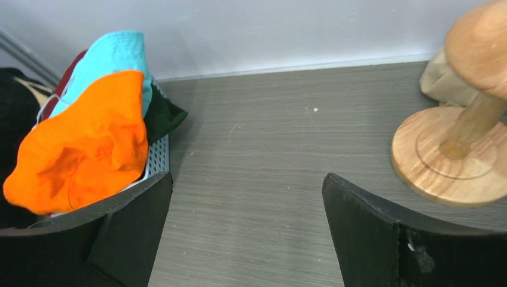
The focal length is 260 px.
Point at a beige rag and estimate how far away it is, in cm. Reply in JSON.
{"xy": [442, 81], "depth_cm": 39.4}
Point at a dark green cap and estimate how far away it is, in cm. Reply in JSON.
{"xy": [162, 116], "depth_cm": 47.1}
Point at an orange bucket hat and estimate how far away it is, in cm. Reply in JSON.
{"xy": [83, 143], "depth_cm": 38.4}
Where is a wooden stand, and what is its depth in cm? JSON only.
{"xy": [463, 149], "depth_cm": 33.3}
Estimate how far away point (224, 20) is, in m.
0.51
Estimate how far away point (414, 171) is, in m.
0.36
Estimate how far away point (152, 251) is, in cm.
12.1
